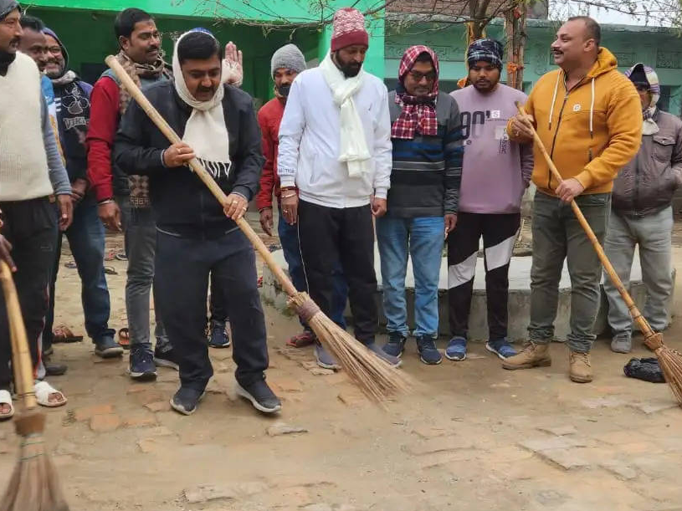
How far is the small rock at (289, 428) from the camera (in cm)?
377.5
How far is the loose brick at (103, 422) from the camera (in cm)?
384.0
